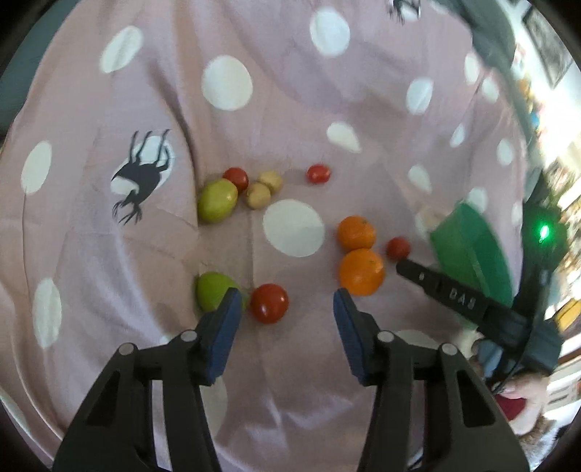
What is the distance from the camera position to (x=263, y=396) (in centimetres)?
13.3

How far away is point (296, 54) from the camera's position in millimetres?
223

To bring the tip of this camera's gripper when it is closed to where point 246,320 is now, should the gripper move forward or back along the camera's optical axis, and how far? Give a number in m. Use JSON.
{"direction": "forward", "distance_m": 0.038}

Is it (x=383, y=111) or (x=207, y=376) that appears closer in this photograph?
(x=207, y=376)

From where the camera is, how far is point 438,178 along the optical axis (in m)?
0.414

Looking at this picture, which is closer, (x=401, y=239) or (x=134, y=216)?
(x=134, y=216)

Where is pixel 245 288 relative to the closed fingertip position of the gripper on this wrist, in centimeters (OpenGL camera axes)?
(-3.9, -0.8, -5.4)

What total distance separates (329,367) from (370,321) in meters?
0.108

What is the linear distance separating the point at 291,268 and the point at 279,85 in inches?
9.43

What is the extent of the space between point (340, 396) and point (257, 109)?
1.003 ft

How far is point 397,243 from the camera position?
0.247 metres

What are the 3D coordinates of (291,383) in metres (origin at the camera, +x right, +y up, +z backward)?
(0.000, -0.113, -0.149)

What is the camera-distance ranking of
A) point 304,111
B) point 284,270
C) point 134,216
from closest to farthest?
point 134,216 → point 284,270 → point 304,111

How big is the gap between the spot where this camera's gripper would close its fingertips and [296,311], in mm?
65

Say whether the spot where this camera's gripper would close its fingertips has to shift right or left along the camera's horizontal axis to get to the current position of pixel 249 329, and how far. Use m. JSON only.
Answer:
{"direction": "left", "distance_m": 0.033}

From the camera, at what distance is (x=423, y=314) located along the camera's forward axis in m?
0.215

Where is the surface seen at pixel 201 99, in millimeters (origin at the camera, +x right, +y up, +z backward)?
(-98, 151, -195)

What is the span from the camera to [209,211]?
7.39 inches

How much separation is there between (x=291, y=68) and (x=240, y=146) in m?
0.137

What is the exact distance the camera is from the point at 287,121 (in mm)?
264

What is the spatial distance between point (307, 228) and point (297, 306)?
8.7 centimetres

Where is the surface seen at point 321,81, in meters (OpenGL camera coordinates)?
(0.043, 0.223, -0.259)

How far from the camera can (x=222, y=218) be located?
7.83 inches

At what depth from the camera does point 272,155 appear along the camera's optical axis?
0.849ft

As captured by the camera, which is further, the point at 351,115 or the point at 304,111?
the point at 351,115

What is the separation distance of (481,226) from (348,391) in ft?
1.198

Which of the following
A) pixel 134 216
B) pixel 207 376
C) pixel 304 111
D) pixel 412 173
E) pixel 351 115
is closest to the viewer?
pixel 207 376
